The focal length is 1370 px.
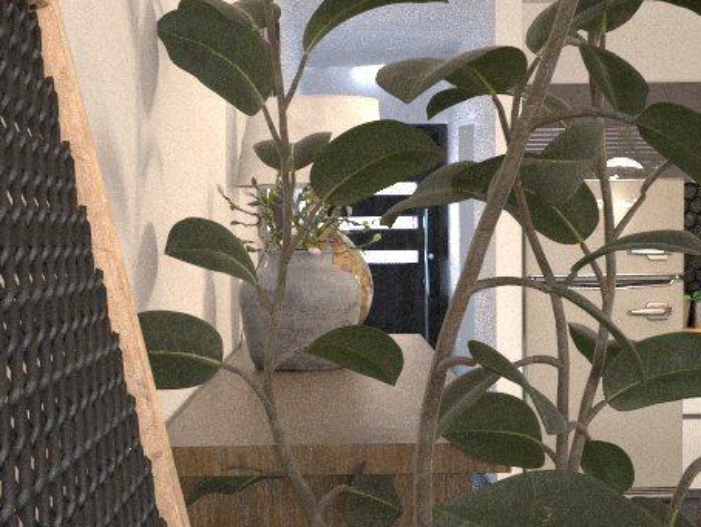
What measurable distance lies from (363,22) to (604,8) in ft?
23.4

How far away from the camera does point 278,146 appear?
186cm

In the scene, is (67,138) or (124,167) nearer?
(67,138)

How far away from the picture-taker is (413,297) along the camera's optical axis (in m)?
10.8

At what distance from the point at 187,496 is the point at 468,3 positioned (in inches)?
252

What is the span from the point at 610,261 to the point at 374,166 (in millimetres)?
349

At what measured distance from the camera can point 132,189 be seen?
5.53 ft

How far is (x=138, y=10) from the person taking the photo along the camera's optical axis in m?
1.77

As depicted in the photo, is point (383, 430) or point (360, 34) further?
point (360, 34)

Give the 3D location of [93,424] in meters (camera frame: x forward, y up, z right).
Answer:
(0.72, -0.08, -0.14)

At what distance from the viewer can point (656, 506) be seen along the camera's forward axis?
2.83ft

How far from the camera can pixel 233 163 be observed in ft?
11.0

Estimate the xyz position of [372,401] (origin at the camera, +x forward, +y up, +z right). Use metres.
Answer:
(2.14, -0.22, 0.04)

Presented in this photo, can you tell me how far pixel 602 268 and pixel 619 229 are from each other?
563 centimetres

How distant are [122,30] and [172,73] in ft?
1.58

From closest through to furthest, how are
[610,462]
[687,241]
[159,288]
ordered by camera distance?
[687,241] < [610,462] < [159,288]

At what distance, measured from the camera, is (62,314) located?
0.73 metres

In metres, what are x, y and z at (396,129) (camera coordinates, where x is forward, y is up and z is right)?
(1.73, 0.17, 0.06)

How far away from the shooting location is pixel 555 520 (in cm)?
54

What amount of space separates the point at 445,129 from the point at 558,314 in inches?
365

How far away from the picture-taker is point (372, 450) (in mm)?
1692

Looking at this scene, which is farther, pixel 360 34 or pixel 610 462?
pixel 360 34

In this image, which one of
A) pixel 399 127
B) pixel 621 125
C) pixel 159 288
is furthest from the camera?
pixel 621 125
